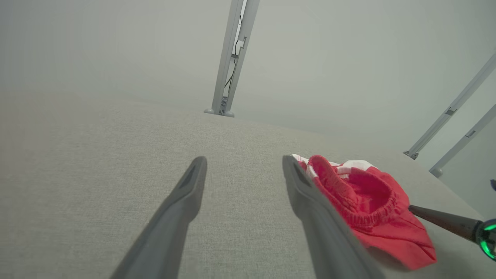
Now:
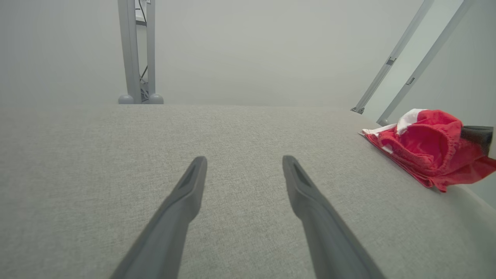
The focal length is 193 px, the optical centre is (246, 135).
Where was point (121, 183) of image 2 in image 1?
[229, 156]
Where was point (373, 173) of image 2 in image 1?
hidden
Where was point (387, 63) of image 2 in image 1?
[447, 113]
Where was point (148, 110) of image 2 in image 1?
[237, 120]
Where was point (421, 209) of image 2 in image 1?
[437, 233]
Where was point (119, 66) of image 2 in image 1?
[211, 86]
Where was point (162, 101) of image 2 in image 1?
[233, 116]
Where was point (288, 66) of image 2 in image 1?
[342, 102]
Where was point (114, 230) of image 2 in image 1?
[229, 177]
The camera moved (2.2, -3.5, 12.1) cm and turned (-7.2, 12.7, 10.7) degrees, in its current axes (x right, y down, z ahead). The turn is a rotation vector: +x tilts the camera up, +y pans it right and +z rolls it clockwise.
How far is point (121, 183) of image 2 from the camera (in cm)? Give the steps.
In image 1: (229, 156)
Lens distortion: small
With the camera's turn undone = (229, 156) rotated by (7.2, -12.7, -10.7) degrees = (187, 139)
Shift in x = 187 − 121 = 66 px
Pixels from centre = 187 − 246 = -59 px
Depth = (focal length × move right − pixels from centre × move ahead) ÷ shift = (193 × 2.2 − (-59) × 12.1) ÷ 66 = (424.6 − (-713.9)) ÷ 66 = 1138.5 ÷ 66 = 17.2 cm
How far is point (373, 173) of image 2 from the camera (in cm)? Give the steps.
In image 1: hidden, so can't triangulate
Depth ≈ 28.4 cm
